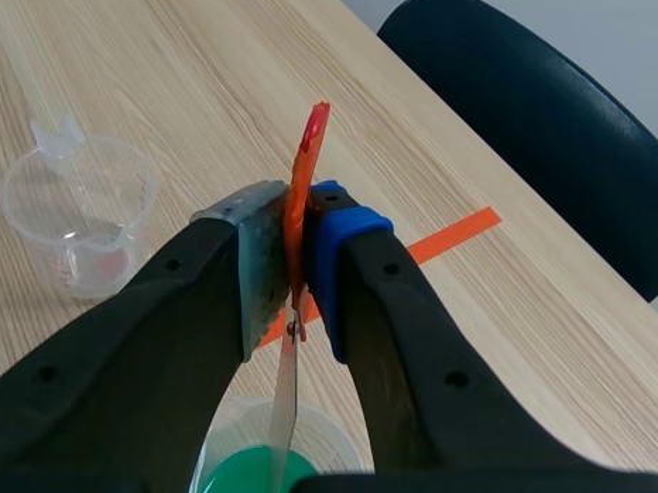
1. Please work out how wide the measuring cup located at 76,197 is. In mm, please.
about 94mm
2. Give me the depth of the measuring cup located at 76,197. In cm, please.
about 45cm
